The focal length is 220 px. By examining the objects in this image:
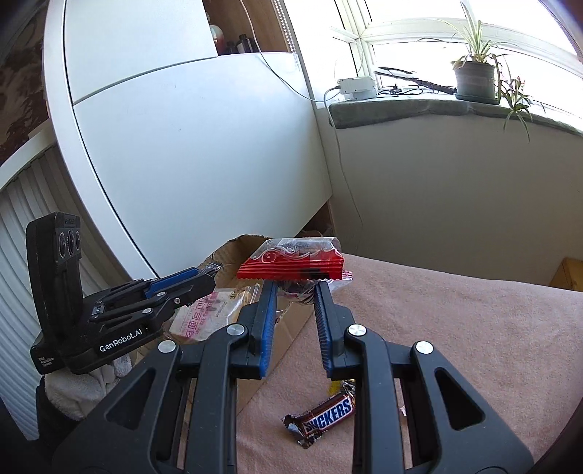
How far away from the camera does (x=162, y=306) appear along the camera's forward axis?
0.130 metres

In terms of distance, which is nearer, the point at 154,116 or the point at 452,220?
the point at 154,116

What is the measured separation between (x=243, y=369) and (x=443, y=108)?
2.118 ft

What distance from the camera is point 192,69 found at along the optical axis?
1.046 ft

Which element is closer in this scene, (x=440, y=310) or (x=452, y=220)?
(x=440, y=310)

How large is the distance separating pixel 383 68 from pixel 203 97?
959mm

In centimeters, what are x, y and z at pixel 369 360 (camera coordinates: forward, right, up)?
(6.1, 2.5, -4.2)

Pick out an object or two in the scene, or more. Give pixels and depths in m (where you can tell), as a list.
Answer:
- red-and-clear snack bag (294, 260)
- pink cloth (454, 328): 0.190 m
- white cabinet (181, 153): 0.350 m
- power strip (357, 87): 0.578 m
- potted plant (474, 80)

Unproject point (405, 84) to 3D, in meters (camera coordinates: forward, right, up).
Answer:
(0.825, 0.550, 0.711)

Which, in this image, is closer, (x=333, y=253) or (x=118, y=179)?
(x=333, y=253)

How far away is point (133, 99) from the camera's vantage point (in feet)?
0.818

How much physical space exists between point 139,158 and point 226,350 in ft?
1.156

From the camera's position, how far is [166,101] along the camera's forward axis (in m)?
0.300

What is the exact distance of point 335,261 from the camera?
11.1 centimetres

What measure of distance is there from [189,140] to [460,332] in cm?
50.2

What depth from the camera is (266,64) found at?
1.506 ft

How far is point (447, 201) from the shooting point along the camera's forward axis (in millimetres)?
541

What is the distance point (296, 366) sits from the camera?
0.718ft
